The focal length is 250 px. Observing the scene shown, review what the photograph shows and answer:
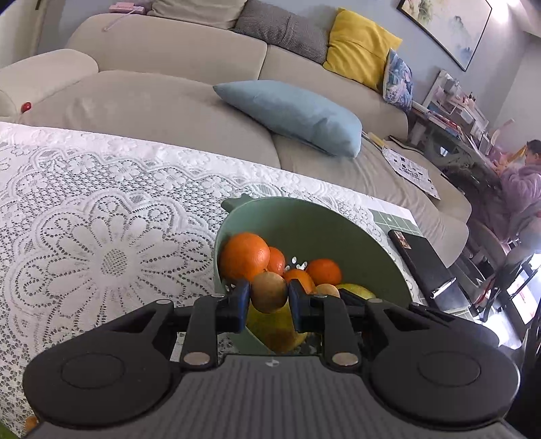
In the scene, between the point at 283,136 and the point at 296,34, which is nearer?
the point at 283,136

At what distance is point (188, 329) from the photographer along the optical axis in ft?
0.25

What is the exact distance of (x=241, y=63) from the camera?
96.7 cm

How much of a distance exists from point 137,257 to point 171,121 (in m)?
0.39

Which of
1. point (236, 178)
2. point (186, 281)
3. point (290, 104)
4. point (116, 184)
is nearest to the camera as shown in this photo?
point (186, 281)

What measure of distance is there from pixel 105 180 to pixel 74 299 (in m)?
0.19

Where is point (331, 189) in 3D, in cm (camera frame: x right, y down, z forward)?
(13.2, -8.0, 54.2)

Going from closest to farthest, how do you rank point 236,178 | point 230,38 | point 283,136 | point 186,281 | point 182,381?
1. point 182,381
2. point 186,281
3. point 236,178
4. point 283,136
5. point 230,38

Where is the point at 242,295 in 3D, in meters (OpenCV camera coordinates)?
(-0.014, 0.034, 0.118)

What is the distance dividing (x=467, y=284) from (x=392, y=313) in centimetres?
169.4

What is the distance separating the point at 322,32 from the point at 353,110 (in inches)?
18.73

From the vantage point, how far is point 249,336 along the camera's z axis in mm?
139

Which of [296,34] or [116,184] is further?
[296,34]

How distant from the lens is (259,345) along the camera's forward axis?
0.434 feet

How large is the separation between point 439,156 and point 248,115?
1.32 m

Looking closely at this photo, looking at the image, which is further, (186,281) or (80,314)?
(186,281)

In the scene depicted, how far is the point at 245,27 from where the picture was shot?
91.9 cm

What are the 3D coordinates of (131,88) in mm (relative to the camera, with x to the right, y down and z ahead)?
(-411, -402, 578)

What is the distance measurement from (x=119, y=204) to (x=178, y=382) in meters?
0.29

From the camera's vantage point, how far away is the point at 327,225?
288mm

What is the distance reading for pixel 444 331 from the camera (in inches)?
2.44

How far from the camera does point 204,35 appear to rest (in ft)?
2.83

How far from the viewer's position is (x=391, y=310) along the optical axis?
0.283 ft
